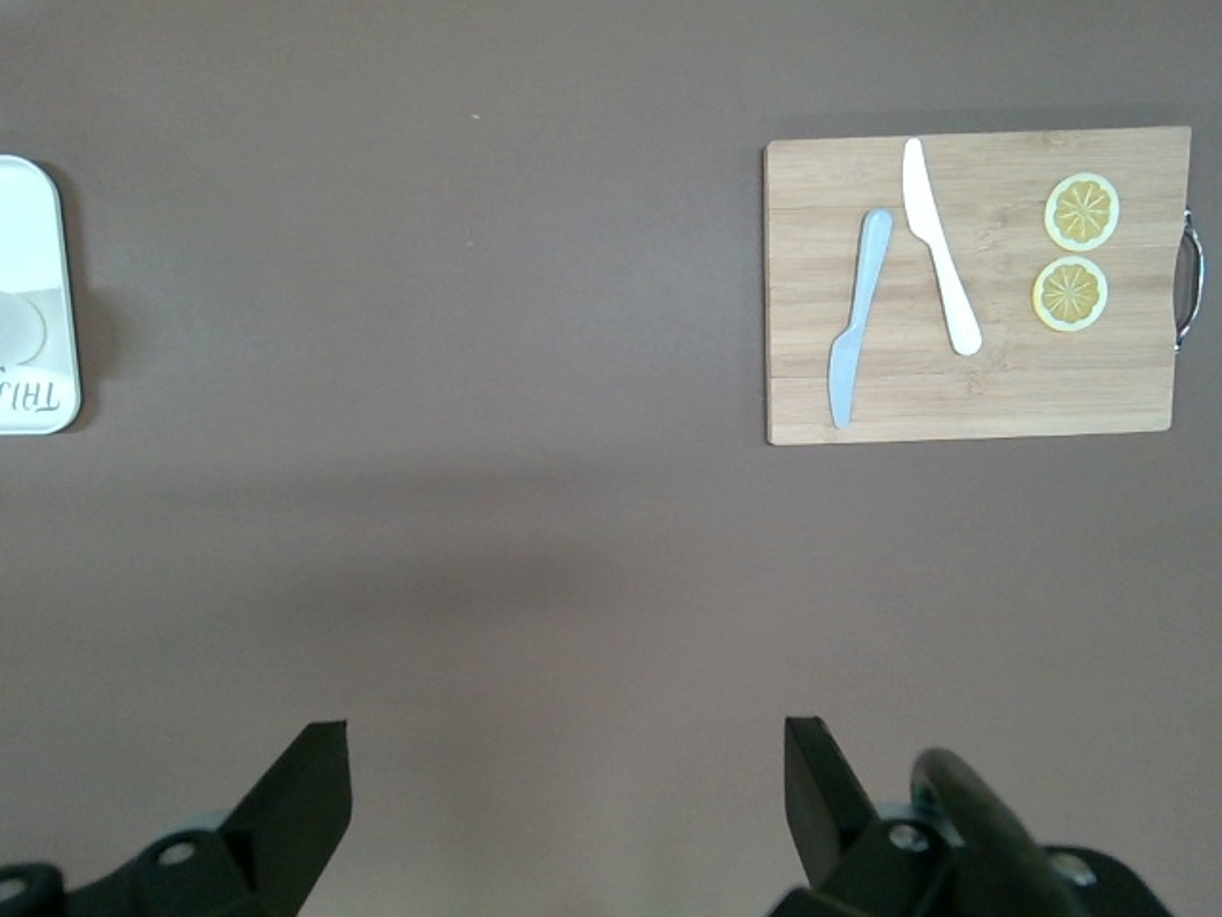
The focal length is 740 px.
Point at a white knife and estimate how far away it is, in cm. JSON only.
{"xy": [919, 195], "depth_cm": 57.8}
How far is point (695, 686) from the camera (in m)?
0.646
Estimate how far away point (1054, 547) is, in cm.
62.9
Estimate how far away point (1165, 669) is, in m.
0.643
